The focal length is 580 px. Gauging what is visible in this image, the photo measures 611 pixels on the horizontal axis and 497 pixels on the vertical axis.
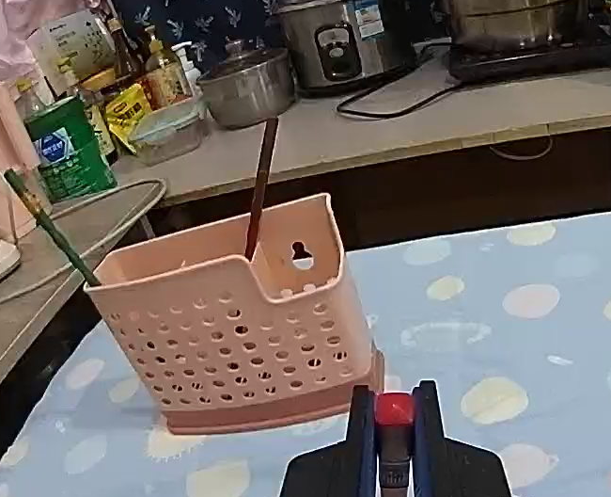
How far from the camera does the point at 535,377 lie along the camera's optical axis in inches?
14.91

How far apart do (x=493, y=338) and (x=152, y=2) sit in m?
1.284

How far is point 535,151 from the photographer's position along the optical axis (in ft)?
2.631

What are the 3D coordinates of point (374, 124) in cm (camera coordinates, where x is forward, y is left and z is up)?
(87.0, -10.2, 18.8)

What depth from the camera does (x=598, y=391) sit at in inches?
13.58

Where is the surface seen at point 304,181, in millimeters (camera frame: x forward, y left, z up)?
(883, 3, 102)

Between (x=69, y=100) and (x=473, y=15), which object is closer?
(x=473, y=15)

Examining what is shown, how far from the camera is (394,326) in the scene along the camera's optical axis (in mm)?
488

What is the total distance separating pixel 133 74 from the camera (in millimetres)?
1259

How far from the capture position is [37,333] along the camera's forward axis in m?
0.604

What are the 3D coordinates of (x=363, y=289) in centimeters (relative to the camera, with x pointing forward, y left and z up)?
(55.4, -5.5, -3.9)

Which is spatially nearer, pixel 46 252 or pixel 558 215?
pixel 46 252

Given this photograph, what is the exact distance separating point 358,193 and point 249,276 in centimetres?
55.0

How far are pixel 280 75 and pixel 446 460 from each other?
1.056 metres

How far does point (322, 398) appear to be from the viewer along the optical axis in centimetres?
42.0

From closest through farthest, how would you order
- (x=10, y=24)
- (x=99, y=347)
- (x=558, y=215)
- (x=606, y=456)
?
(x=606, y=456)
(x=99, y=347)
(x=558, y=215)
(x=10, y=24)

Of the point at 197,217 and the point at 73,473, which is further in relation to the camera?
the point at 197,217

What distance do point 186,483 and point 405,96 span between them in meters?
0.745

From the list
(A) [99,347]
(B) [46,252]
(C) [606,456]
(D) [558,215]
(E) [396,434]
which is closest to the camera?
(E) [396,434]

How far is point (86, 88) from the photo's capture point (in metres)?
1.150

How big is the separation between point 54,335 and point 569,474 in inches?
24.95

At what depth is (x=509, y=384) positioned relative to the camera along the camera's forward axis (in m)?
0.384

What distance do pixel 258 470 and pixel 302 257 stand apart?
15.9 cm
